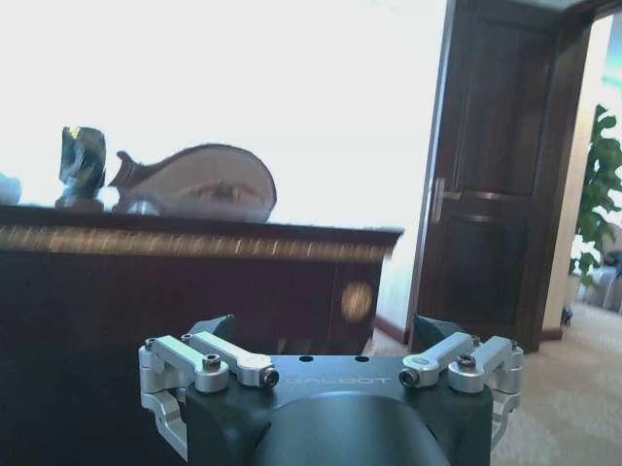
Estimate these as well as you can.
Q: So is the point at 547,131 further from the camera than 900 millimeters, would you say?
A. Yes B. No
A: A
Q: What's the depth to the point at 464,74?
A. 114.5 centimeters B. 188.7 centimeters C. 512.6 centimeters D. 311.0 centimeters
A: B
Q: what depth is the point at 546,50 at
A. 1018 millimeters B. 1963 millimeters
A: B
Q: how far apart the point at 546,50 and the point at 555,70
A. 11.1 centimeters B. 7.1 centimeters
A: A
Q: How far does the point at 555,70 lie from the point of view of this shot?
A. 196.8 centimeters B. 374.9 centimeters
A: A
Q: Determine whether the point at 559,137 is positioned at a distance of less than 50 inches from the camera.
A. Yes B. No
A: B
